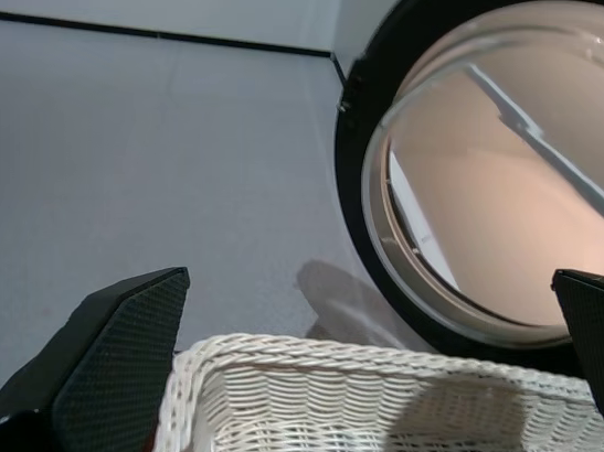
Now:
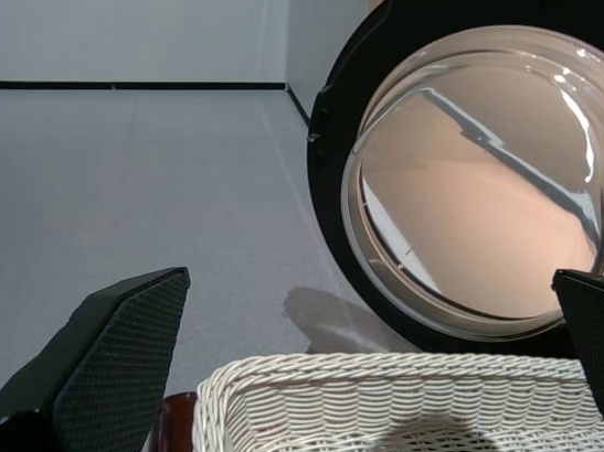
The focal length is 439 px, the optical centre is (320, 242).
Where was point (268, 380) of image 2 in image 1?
[252, 360]
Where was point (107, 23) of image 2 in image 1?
out of view
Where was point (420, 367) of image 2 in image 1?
[416, 367]
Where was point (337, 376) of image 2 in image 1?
[326, 365]
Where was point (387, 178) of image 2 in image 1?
[413, 159]
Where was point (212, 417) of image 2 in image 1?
[184, 393]
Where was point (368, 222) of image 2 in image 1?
[388, 199]
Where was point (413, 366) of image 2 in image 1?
[409, 365]
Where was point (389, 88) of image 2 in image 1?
[429, 61]
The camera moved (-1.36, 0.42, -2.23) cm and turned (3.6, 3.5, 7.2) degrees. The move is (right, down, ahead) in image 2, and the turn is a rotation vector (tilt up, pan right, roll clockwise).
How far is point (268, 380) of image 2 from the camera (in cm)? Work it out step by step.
Same point in image 1: (252, 360)
Lens distortion: small
Without the rotation = (252, 360) rotated by (-3.6, -3.5, -7.2) degrees = (240, 401)
Parallax in x = 240 - 268 = -28 px
Pixels from centre = 240 - 320 = -80 px
Depth = (focal length * move right - pixels from centre * move ahead) / parallax = (439 * (-1.36) - (-80) * (-2.23)) / (-28) = (-597.04 - 178.4) / (-28) = -775.44 / (-28) = 27.7 cm
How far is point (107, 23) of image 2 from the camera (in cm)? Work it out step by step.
Same point in image 1: out of view, so can't triangulate
Depth ≈ 133.7 cm
